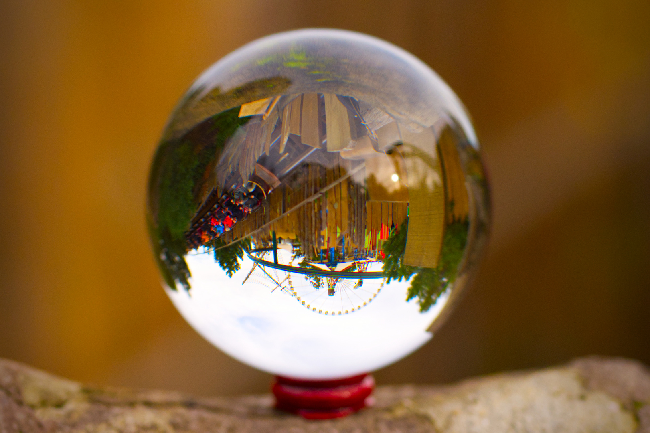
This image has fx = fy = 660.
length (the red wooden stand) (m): 0.023
